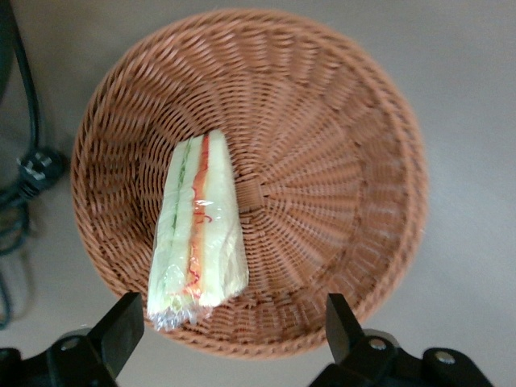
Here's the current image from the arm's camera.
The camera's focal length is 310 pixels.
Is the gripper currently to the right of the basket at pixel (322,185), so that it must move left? No
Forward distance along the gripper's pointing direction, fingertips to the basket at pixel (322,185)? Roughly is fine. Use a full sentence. The gripper's remaining advance to be level with the basket at pixel (322,185) is 13cm.
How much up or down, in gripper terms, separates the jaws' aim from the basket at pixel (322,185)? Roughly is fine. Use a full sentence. To bring the jaws onto the basket at pixel (322,185) vertically in the wrist view, the gripper should travel 4cm up.
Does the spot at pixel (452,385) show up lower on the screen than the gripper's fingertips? Yes.
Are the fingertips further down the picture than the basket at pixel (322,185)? Yes.
